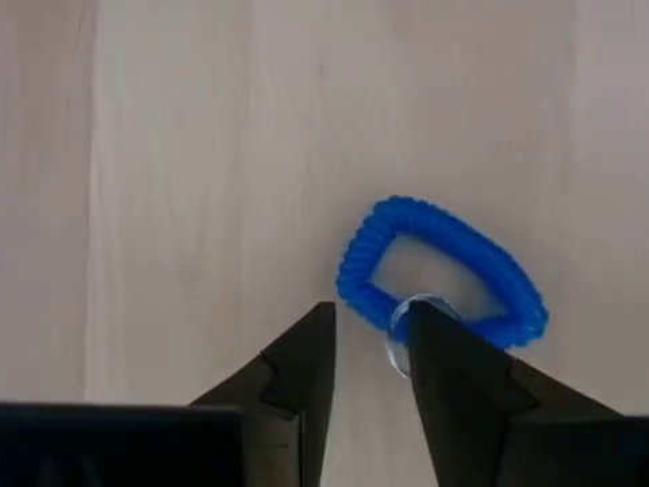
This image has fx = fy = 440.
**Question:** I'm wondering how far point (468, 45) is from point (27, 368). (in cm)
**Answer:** Roughly 16.9 cm in a straight line.

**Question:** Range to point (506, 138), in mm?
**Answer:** About 129 mm.

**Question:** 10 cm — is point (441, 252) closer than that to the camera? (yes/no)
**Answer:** No

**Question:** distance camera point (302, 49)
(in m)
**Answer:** Point (302, 49) sits about 0.132 m away.

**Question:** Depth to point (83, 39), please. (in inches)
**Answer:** The camera is 5.4 in from point (83, 39).

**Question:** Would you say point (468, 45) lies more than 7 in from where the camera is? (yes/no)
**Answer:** No

